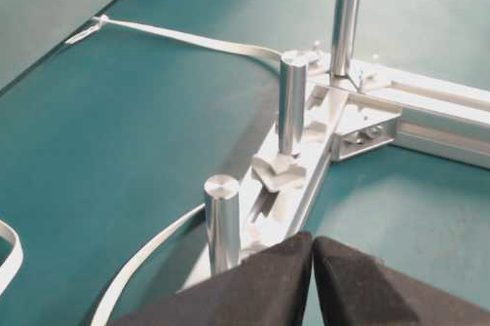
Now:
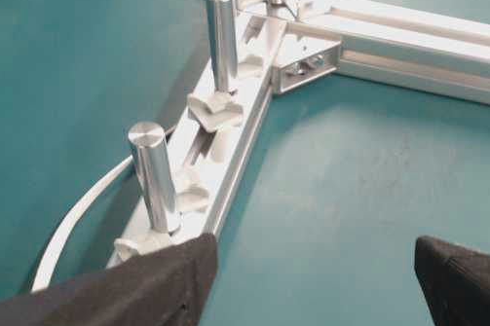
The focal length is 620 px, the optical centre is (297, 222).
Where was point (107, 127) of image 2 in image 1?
[168, 183]
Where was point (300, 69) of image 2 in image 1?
[359, 138]
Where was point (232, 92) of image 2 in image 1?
[295, 156]
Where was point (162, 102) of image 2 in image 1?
[222, 163]
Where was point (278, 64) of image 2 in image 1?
[339, 132]
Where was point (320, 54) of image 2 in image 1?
[380, 125]
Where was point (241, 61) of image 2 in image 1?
[305, 126]
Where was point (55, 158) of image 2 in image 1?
[115, 209]
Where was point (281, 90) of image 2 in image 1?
[339, 157]
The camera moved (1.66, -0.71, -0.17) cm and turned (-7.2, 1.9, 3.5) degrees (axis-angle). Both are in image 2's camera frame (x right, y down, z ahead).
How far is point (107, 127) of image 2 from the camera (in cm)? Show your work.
In image 1: (168, 183)
Lens distortion: small
With the camera's turn undone = (168, 183) rotated by (7.2, -1.9, -3.5) degrees = (140, 112)
Shift in x = 140 − 107 = 33 px
Pixels from centre = 140 − 297 = -157 px
Depth = (focal length × move right − pixels from centre × move ahead) / shift = (620 × 1.66 − (-157) × (-0.17)) / 33 = (1029.2 − 26.69) / 33 = 1002.51 / 33 = 30.4 cm
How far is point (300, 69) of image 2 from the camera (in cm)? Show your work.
In image 1: (359, 138)
Lens distortion: small
With the camera's turn undone = (359, 138) rotated by (7.2, -1.9, -3.5) degrees = (332, 54)
Shift in x = 332 − 300 = 32 px
Pixels from centre = 332 − 297 = 35 px
Depth = (focal length × move right − pixels from centre × move ahead) / shift = (620 × 1.66 − 35 × (-0.17)) / 32 = (1029.2 − (-5.95)) / 32 = 1035.15 / 32 = 32.3 cm
